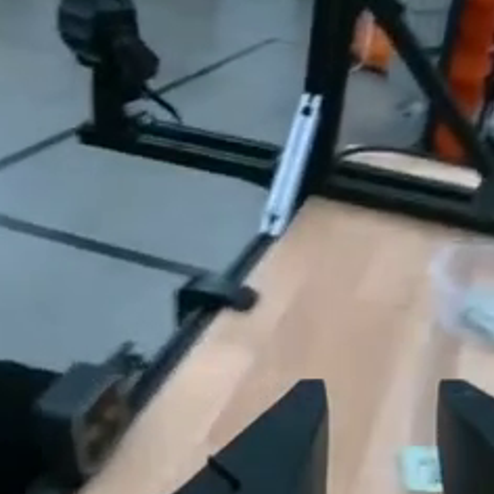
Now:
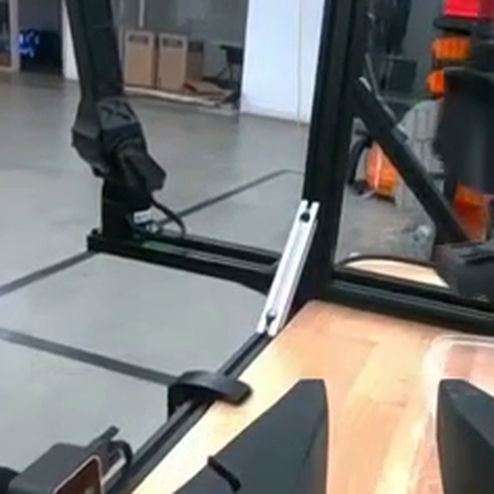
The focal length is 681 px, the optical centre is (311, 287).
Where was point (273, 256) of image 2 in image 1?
[271, 150]
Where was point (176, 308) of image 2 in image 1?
[165, 189]
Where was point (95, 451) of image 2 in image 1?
[113, 369]
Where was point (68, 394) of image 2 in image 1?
[61, 278]
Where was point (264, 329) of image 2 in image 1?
[267, 229]
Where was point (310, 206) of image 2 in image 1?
[312, 99]
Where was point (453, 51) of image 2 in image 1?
out of view
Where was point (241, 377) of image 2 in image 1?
[247, 281]
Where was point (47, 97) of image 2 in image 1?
out of view
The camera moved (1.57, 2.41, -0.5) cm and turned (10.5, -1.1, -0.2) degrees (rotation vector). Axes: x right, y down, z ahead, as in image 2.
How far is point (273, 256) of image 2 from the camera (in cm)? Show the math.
In image 1: (271, 150)
Lens distortion: small
With the camera's turn undone = (271, 150) rotated by (-10.5, 1.1, 0.2) degrees = (285, 277)
Parallax in y = 277 - 256 = 21 px
Pixels from centre = 277 - 287 = -10 px
Depth = (focal length * move down - pixels from centre * move ahead) / parallax = (681 * 2.41 - (-10) * (-0.5)) / 21 = (1641.21 - 5) / 21 = 1636.21 / 21 = 77.9 cm
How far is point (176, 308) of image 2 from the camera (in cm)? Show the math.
In image 1: (165, 189)
Lens distortion: small
With the camera's turn undone = (165, 189) rotated by (-10.5, 1.1, 0.2) degrees = (180, 314)
Parallax in y = 314 - 308 = 6 px, too small to triangulate
Depth ~ 259.3 cm
